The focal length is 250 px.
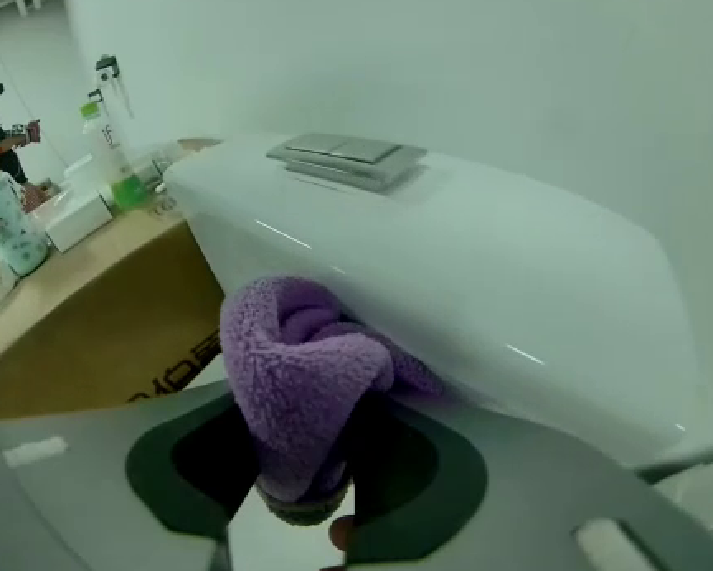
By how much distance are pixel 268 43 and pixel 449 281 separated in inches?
17.32

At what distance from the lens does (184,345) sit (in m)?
0.324

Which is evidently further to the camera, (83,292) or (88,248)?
(88,248)

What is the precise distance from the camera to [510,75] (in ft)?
0.575

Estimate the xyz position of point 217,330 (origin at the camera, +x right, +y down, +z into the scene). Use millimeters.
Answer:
(-227, 80, 370)

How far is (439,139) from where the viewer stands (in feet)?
0.856

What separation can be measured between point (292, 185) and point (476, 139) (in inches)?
8.89

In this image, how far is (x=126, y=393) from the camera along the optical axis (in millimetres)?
263

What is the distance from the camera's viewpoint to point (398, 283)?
0.270 ft

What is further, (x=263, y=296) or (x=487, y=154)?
(x=487, y=154)

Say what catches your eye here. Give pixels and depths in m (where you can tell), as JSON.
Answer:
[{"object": "toilet tank", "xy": [477, 281], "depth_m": 0.079}, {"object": "flush plate", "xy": [342, 159], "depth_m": 0.110}, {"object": "purple cloth", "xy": [299, 368]}]

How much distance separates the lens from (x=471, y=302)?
7.5 centimetres

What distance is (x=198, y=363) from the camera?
0.364 m

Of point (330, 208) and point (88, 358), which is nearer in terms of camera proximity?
point (330, 208)

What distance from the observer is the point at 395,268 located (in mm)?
92

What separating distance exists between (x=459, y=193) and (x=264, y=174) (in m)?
0.112

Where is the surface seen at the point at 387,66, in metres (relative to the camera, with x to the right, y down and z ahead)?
(0.046, -0.248, 0.227)

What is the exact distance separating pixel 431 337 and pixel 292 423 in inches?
2.28
